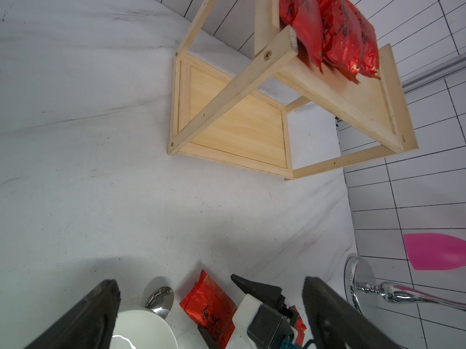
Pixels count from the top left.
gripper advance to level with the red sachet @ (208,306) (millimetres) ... 109
